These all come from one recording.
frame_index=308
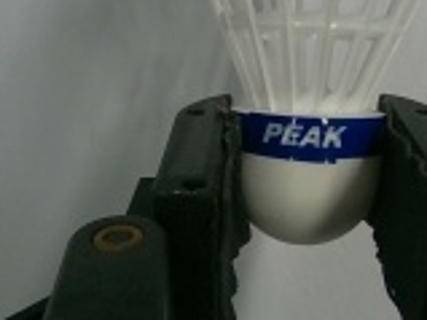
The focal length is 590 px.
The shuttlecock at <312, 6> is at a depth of 7.0 centimeters.
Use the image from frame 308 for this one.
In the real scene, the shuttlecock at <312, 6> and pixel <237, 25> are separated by 1.1 centimeters, point to point.
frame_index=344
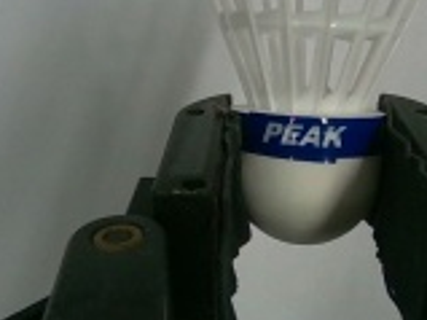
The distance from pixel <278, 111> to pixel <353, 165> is 1.3 centimeters.
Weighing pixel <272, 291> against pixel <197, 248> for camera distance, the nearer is pixel <197, 248>.
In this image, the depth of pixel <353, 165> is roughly 8.0 centimeters.
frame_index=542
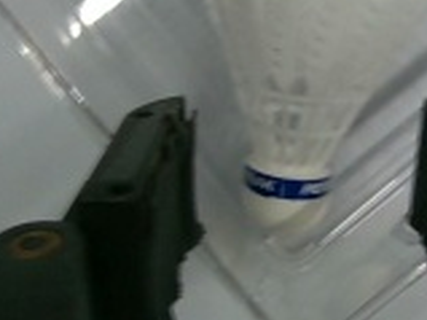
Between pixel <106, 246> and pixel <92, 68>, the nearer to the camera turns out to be pixel <106, 246>.
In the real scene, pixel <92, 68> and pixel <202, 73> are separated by 3.7 centimeters, point to point.
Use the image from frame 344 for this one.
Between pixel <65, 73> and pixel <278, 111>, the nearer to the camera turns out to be pixel <278, 111>.
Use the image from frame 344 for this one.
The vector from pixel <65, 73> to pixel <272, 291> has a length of 10.5 centimeters.
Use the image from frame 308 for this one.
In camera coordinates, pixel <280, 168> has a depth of 7.8 centimeters.
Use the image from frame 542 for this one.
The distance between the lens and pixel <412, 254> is 19.2 centimeters.
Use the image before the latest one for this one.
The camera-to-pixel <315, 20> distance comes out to 7.1 centimeters.
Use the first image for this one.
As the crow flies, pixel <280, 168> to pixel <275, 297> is 8.0 centimeters.
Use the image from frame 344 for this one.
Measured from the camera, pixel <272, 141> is 8.0 centimeters away.
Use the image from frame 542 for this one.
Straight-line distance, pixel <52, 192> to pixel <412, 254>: 12.3 centimeters.
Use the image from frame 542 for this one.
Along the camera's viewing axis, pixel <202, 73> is 19.5 centimeters out.
